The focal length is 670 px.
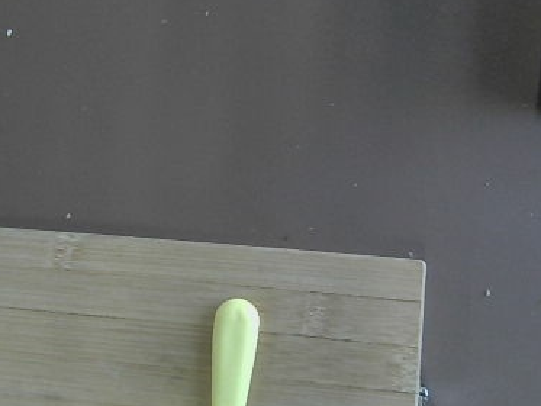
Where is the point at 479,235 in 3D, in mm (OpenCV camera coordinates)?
(107, 17, 337)

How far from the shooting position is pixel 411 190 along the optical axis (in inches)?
13.57

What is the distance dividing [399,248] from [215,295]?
0.319ft

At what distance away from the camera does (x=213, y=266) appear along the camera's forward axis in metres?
0.342

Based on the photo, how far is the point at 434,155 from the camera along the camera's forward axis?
1.129ft

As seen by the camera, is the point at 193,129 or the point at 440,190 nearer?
the point at 440,190

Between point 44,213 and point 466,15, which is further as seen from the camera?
point 44,213

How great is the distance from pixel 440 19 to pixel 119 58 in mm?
174

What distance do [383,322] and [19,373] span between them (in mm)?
190

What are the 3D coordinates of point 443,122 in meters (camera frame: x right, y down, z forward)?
(0.089, -0.042, 0.345)

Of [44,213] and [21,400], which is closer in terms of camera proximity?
[21,400]

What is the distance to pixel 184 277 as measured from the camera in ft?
1.126

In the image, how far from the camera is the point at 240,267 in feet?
1.114

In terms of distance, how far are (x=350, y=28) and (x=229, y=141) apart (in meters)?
0.088

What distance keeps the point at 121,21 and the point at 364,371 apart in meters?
0.230

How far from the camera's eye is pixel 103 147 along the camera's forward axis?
37.3cm

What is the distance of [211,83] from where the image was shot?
1.202 ft

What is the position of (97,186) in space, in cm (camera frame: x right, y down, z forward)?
(-9.4, -0.9, 37.2)

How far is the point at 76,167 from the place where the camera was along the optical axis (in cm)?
37.5

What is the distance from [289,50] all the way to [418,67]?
6.9 cm

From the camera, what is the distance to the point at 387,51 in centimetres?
35.2
